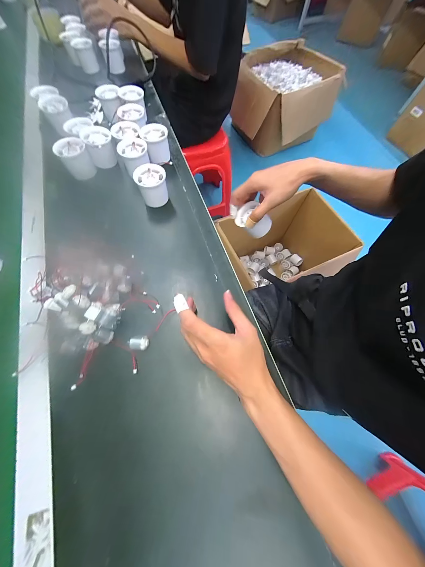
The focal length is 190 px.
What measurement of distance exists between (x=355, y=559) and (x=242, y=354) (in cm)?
19.9

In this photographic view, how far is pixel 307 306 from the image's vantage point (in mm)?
385

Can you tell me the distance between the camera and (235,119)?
1.35 m

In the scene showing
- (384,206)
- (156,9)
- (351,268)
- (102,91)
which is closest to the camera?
(384,206)

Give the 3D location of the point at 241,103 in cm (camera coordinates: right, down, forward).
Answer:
(19.5, -120.9, 125.4)

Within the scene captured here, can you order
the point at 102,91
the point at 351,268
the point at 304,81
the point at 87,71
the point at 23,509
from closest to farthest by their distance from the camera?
the point at 23,509 < the point at 351,268 < the point at 102,91 < the point at 87,71 < the point at 304,81

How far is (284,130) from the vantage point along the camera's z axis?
1464 millimetres

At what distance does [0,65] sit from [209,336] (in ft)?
4.42

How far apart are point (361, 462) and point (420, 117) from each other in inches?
96.63

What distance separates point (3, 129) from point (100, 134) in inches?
36.76

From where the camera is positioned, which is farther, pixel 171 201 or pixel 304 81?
pixel 304 81

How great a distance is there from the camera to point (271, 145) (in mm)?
1551

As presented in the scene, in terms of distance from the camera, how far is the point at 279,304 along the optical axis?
0.45 metres

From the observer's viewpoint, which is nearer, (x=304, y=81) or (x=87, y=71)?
(x=87, y=71)

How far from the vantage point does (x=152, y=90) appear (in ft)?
1.76

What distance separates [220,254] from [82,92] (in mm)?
727

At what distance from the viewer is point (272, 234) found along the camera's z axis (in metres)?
1.14

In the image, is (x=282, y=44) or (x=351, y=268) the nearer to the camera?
(x=351, y=268)

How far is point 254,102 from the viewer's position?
125.4 centimetres

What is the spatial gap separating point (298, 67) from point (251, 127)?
61.3 centimetres

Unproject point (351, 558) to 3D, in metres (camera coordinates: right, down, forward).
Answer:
(0.129, 0.255, 0.173)

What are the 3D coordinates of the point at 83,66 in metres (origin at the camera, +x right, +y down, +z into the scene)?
(-0.386, -0.651, 0.558)

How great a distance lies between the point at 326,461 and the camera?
196mm
